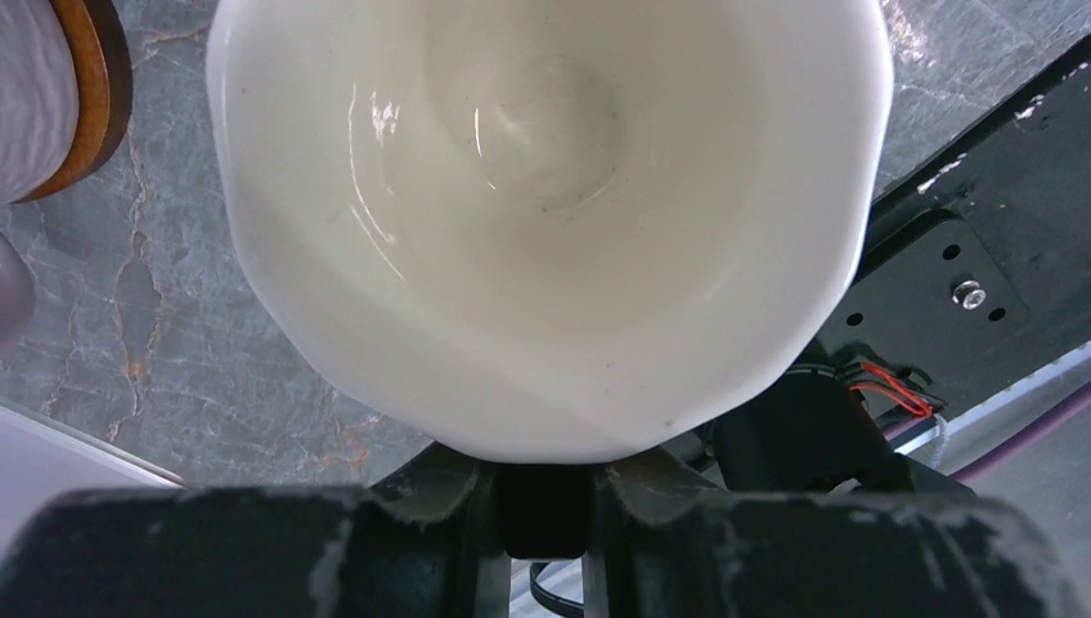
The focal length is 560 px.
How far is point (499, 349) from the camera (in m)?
0.087
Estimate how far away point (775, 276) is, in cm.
8.1
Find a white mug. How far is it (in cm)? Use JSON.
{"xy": [547, 183], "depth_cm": 12.3}
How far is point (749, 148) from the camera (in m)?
0.083
